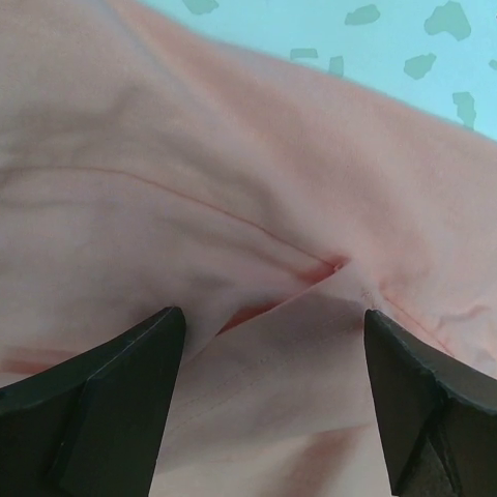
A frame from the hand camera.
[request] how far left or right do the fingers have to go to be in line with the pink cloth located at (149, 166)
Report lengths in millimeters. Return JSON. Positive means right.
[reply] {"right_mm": -42}
